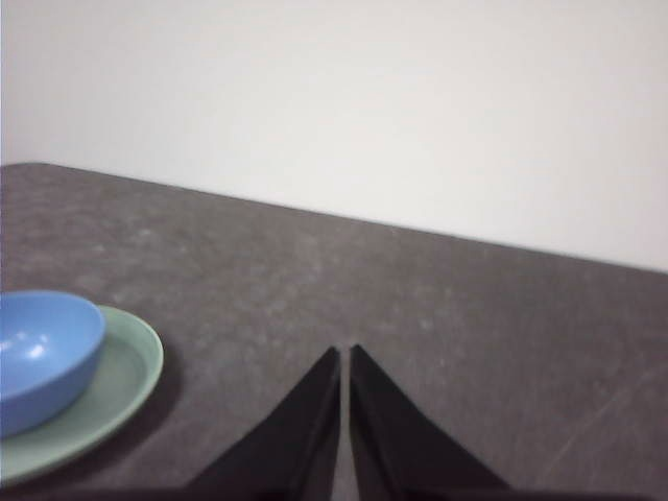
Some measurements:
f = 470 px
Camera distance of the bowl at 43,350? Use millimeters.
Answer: 382mm
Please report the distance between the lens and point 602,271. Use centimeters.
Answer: 65.6cm
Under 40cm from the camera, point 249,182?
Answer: no
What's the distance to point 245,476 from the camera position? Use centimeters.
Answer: 6.9cm
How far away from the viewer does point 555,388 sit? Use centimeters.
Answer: 42.1cm
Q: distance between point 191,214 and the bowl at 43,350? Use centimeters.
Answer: 38.3cm
